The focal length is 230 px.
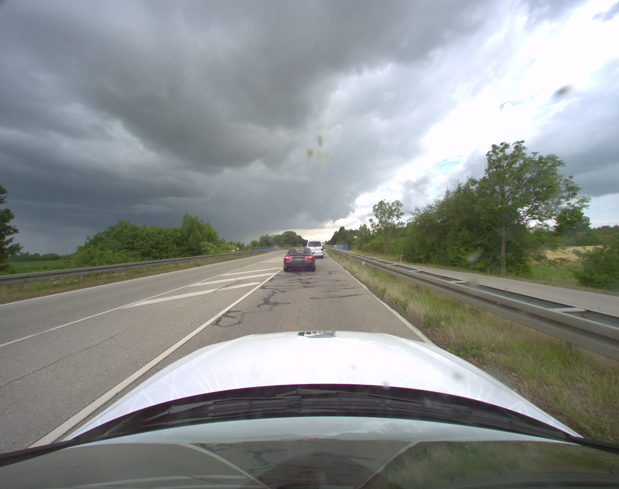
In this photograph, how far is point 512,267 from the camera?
12.0m

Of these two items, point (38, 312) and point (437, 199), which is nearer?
point (38, 312)

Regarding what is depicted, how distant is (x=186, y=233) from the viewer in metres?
24.5

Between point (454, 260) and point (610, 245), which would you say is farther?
point (454, 260)

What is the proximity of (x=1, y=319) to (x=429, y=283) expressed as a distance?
31.5 feet

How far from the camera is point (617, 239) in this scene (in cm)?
748

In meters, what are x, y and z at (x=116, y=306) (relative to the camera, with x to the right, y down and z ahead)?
(-5.15, 1.64, 6.04)

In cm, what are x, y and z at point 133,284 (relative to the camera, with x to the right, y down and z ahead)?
(-754, 173, 968)

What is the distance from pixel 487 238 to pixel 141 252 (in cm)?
2567

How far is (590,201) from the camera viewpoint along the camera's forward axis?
30.5 feet

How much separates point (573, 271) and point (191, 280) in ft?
48.5

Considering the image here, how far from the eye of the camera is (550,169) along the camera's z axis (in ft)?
30.5

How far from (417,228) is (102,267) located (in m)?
17.6

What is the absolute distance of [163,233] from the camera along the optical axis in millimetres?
23019

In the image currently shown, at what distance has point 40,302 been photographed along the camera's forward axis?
266 inches

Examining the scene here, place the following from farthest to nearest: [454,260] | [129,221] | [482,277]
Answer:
1. [129,221]
2. [454,260]
3. [482,277]

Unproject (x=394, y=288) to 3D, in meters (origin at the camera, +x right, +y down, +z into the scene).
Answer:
(2.32, 1.29, 6.62)

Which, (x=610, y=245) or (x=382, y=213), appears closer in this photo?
(x=610, y=245)

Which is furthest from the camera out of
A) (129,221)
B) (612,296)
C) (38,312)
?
(129,221)

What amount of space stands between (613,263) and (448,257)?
7376 mm

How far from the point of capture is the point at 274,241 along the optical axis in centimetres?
7286

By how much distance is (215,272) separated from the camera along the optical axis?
13578 mm

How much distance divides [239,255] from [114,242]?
1260 cm
